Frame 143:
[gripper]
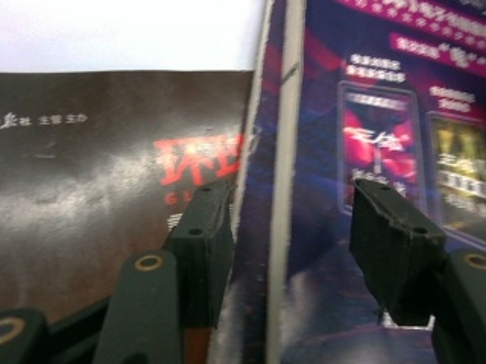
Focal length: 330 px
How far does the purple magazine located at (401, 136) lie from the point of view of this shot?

14.5 centimeters

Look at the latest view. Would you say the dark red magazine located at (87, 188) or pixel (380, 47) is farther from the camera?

pixel (380, 47)

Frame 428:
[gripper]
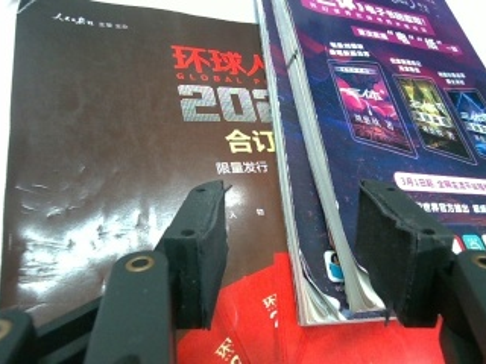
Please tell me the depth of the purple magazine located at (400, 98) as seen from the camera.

19.3 centimeters

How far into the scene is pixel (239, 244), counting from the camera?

13.7 centimeters

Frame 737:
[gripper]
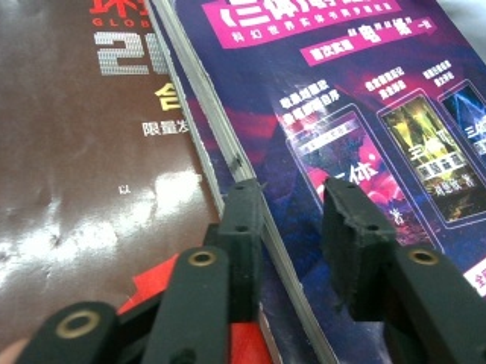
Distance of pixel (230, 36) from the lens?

14.2 centimeters

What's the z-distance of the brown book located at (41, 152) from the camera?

11.5 centimeters

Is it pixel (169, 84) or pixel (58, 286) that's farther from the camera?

pixel (169, 84)

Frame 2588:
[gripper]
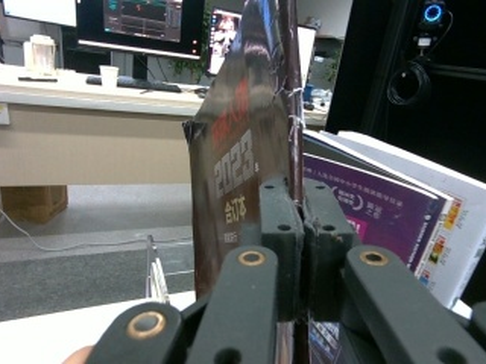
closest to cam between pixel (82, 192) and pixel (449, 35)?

pixel (449, 35)

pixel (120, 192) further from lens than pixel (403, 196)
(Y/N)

Y

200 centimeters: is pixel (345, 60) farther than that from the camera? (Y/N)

N

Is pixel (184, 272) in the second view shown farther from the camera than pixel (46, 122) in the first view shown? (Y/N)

N

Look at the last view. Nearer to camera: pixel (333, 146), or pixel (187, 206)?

pixel (333, 146)

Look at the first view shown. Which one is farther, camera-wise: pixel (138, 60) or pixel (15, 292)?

pixel (138, 60)

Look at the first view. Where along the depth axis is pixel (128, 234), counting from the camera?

11.0 centimeters

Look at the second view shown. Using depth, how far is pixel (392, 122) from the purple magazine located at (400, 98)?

2.5 centimeters

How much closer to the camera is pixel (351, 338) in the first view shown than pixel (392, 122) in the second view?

8.3 centimeters

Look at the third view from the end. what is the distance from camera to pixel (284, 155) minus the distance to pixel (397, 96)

-3.6 centimeters

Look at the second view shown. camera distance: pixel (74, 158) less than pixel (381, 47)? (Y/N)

Y

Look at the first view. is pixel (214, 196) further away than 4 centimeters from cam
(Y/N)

Y

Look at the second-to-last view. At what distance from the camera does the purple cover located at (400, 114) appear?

15.1 centimeters

